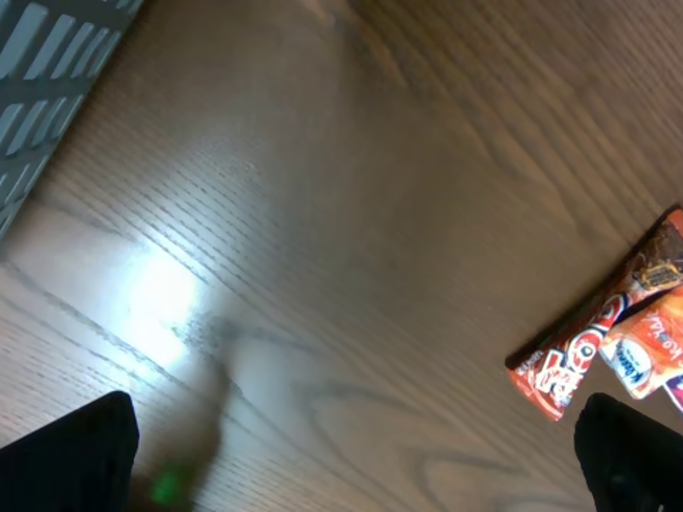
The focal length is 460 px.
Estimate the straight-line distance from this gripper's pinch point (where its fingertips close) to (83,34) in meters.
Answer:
0.178

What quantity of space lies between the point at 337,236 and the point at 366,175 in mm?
46

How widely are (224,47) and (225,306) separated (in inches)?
6.57

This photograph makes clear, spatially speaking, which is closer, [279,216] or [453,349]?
[279,216]

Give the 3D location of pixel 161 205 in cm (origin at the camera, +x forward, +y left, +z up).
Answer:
(30.0, 11.6, 3.2)

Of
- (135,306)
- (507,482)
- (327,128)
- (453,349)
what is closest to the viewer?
(327,128)

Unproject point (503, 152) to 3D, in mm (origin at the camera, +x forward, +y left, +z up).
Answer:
(311, -110, 70)

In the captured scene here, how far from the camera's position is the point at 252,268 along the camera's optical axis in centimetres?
31.8

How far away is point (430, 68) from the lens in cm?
29.0

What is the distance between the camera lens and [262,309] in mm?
328

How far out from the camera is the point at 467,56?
29.0 centimetres

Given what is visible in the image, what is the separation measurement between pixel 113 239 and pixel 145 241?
0.020 m

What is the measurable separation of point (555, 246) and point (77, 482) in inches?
12.96

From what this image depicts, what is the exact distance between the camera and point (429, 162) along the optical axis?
0.308 meters

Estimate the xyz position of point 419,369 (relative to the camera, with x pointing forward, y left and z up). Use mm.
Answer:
(354, -60, -87)

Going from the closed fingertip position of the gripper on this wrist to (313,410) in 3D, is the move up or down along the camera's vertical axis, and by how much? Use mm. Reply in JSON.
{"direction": "down", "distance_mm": 85}

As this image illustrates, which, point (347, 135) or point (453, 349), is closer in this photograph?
point (347, 135)

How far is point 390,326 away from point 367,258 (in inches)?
2.22

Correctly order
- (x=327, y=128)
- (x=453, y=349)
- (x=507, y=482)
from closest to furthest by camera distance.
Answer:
(x=327, y=128) → (x=453, y=349) → (x=507, y=482)

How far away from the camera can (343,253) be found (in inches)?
12.65

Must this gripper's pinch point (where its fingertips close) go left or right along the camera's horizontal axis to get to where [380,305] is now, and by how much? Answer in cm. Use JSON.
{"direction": "right", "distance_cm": 2.7}

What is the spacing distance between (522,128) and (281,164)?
0.163m

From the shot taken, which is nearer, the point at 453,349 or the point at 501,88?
the point at 501,88

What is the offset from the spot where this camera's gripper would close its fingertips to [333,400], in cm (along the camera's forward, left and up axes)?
(26.0, 0.8, -7.7)

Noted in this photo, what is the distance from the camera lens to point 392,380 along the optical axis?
35.5cm

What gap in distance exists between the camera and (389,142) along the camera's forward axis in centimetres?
30.2

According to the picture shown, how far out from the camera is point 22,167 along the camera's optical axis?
8.31 inches
